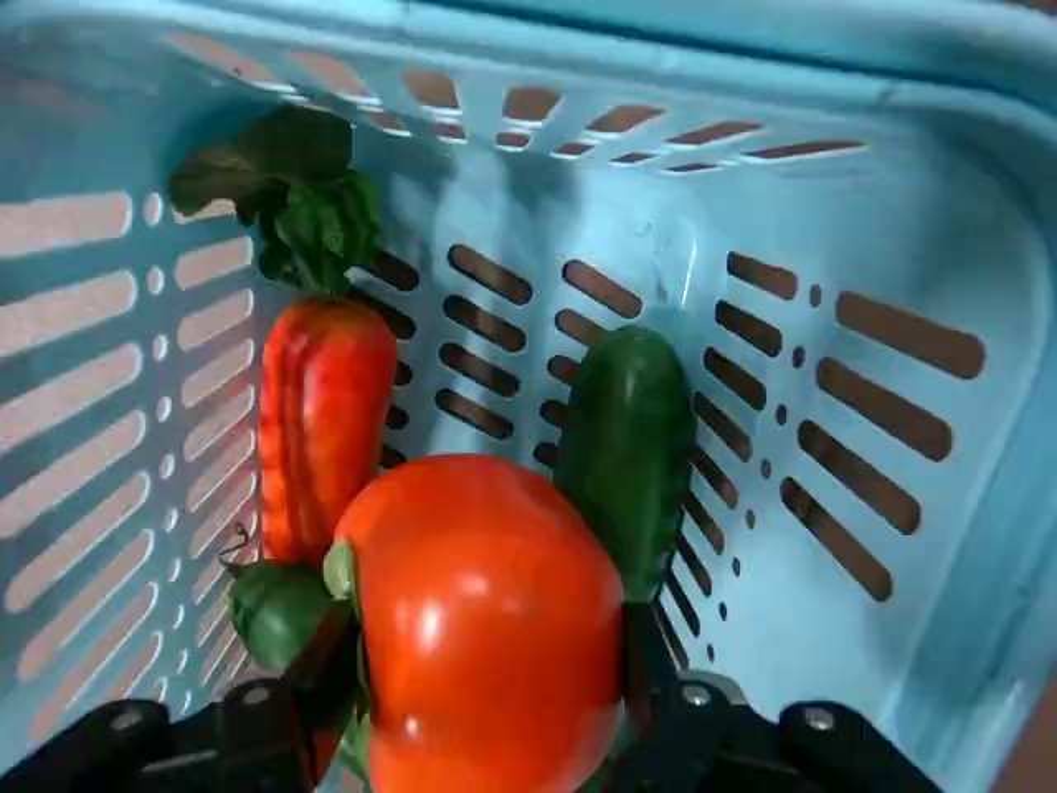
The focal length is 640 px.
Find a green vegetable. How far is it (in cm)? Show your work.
Location: (621, 470)
Edge pixels: (558, 449), (689, 475)
Size in pixels = √((689 − 558)² + (475 − 449)²) = 134 px
Physical size ≈ 4.8 cm
Depth = focal length × physical size ÷ size in pixels = 640 × 4.8 ÷ 134 = 22.9 cm
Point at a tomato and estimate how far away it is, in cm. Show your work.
Location: (489, 593)
Edge pixels: (362, 623), (620, 623)
Size in pixels = 620 − 362 = 258 px
Physical size ≈ 5.4 cm
Depth = focal length × physical size ÷ size in pixels = 640 × 5.4 ÷ 258 = 13.4 cm
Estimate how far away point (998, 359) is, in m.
0.11
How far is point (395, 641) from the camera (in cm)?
12.4
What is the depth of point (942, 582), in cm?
12.0
